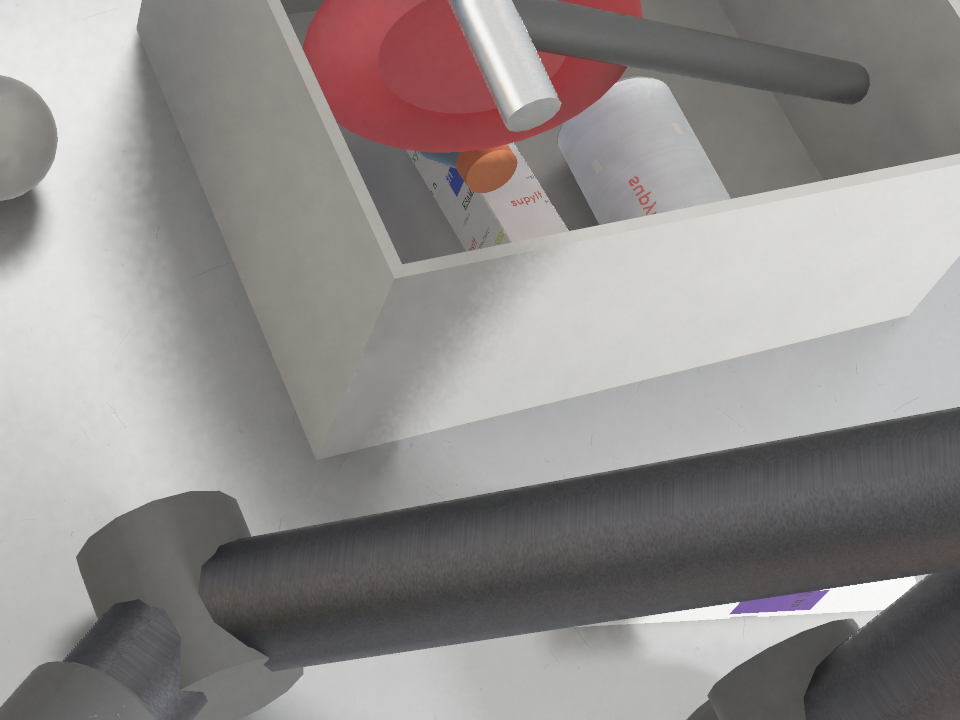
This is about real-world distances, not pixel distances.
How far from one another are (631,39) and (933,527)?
32.5 centimetres

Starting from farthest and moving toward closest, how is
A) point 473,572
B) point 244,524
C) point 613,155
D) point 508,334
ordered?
point 613,155
point 508,334
point 244,524
point 473,572

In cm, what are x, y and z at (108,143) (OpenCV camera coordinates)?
(-20.9, -12.2, 104.8)

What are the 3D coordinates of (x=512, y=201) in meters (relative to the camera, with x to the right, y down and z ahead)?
(0.018, -0.089, 1.045)

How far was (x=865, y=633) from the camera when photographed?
0.809 metres

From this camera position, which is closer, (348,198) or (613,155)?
(348,198)

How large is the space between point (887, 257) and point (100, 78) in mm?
462

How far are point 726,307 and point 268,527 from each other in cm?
27.9

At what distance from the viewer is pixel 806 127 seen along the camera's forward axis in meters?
1.193

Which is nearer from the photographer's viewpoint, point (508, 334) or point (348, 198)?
point (348, 198)

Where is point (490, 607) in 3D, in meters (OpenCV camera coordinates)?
(0.004, 0.101, 0.763)

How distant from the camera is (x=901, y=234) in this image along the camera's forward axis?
40.76 inches

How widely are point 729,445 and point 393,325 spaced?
26.4 cm

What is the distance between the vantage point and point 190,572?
32.29 inches

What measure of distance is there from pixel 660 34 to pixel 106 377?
334 millimetres

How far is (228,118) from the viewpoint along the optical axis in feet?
3.248

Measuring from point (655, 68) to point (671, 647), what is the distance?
30.1 cm

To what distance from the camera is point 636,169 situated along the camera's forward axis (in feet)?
3.469

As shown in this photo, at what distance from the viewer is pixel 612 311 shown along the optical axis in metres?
0.967

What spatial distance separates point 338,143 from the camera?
34.36 inches

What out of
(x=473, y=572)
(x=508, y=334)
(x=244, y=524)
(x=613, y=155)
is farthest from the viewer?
(x=613, y=155)

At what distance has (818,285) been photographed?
1.050 m
